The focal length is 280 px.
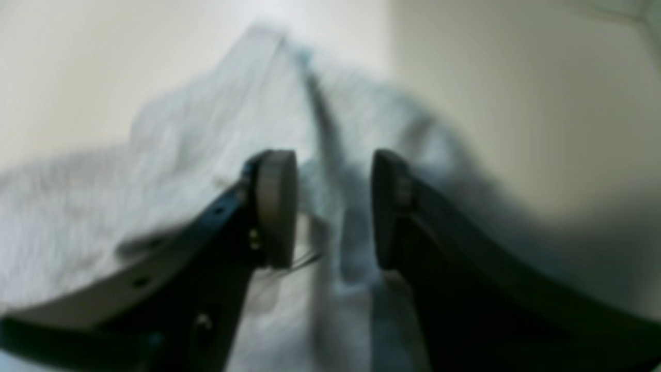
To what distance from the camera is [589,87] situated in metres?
0.178

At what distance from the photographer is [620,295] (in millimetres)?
133

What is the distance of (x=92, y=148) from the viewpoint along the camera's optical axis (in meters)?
0.183

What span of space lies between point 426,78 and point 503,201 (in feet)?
0.304

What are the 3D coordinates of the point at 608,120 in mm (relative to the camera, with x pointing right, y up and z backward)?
(167, 40, -169)

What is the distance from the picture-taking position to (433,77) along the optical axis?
189 mm

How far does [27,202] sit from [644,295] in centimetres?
34.1

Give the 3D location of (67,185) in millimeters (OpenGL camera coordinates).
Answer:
(-162, 1, -172)

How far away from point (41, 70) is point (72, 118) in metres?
0.067

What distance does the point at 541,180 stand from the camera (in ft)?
0.518

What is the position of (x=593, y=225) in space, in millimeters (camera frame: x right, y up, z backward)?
(137, -21, -147)

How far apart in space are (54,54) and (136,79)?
0.085 metres

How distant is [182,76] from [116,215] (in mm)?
105

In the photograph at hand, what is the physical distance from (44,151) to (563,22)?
370mm

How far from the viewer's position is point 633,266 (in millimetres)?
138

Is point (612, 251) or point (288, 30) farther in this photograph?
point (288, 30)

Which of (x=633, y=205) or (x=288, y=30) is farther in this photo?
(x=288, y=30)

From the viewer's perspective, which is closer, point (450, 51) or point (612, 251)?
point (612, 251)

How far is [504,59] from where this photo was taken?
191 mm

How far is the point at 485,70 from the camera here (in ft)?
0.619

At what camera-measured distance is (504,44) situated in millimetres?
196
